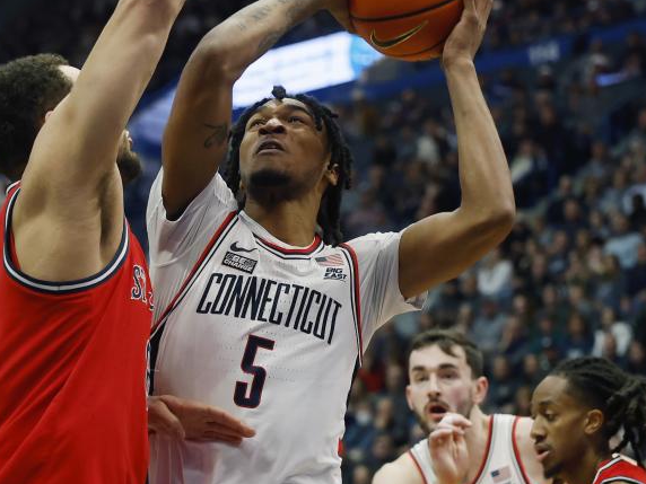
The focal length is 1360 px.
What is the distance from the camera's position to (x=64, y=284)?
2.99 meters

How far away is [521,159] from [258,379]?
13.9 meters

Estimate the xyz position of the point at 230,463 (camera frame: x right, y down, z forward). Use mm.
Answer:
(-241, 579, 3555)

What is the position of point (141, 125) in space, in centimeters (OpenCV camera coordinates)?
(-319, -205, 2401)

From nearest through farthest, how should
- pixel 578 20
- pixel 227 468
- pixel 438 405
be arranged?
pixel 227 468 → pixel 438 405 → pixel 578 20

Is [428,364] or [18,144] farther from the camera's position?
[428,364]

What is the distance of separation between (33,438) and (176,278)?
0.88 metres

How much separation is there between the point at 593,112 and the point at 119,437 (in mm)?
14534

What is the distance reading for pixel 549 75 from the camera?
1782 cm

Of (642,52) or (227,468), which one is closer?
(227,468)

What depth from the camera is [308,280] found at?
3784 millimetres

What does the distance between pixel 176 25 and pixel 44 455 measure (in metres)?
22.8

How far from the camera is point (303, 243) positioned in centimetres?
395

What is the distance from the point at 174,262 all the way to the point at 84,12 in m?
23.6

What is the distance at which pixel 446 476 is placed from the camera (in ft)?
14.1

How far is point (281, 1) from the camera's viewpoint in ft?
12.6

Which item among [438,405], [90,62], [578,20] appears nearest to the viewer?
[90,62]

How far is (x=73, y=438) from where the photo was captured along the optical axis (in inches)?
118

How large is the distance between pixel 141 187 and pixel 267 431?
18699 mm

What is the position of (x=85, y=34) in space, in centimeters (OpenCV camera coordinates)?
(-450, -393, 2580)

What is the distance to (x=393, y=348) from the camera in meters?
14.1

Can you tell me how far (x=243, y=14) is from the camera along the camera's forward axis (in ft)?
12.4

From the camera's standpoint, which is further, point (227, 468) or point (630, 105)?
point (630, 105)
